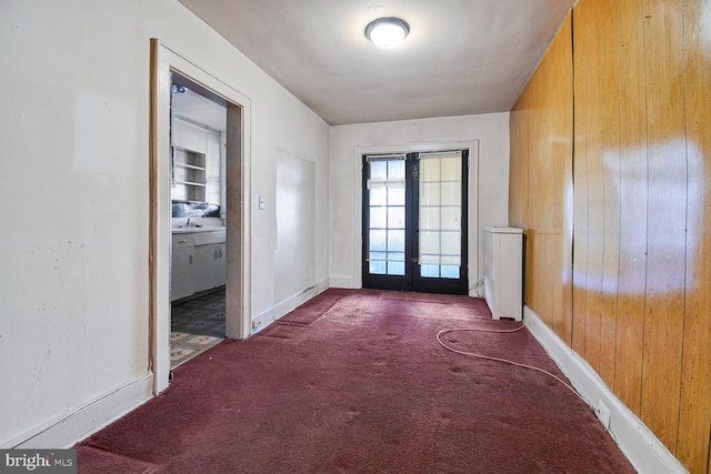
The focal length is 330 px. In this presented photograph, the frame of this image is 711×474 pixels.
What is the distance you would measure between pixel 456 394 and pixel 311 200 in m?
3.05

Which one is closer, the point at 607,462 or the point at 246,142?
the point at 607,462

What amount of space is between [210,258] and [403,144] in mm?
3202

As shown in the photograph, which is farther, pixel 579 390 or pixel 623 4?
pixel 579 390

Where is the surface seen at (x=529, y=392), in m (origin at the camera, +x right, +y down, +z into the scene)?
(1.08, 0.97, 2.03)

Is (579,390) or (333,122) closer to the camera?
(579,390)

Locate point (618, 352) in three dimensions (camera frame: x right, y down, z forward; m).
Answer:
(1.30, 0.57, 1.62)

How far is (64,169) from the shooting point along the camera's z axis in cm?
151

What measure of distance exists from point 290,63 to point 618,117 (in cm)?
256

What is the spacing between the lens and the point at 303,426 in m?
1.68

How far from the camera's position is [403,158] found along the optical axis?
15.8 ft

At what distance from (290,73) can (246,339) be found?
2.56m

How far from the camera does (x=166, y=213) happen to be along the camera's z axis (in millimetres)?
2021

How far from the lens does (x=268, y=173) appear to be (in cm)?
326

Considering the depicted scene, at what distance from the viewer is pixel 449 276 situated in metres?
4.71

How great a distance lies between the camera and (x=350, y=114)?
4.52 meters

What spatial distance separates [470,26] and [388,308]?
114 inches

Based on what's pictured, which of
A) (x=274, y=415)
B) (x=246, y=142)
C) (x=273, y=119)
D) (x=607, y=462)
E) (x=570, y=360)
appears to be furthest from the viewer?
(x=273, y=119)

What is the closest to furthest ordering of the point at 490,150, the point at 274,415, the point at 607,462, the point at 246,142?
1. the point at 607,462
2. the point at 274,415
3. the point at 246,142
4. the point at 490,150

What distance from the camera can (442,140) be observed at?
15.2ft

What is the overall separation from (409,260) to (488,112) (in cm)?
231

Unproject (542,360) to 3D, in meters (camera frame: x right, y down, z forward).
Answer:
(1.43, 0.94, 2.49)

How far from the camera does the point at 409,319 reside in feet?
11.6
